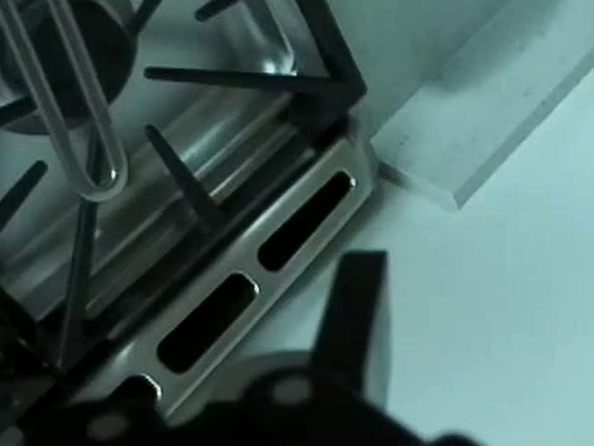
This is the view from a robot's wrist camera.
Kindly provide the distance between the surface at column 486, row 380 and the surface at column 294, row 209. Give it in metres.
roughly 0.179 m

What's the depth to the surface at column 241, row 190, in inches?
roughly 27.9 in

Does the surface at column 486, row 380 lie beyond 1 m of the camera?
no

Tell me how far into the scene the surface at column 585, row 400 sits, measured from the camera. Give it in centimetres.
roughly 59.9 cm

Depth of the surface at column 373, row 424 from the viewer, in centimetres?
roughly 11.0 cm

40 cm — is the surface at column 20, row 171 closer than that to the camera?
no

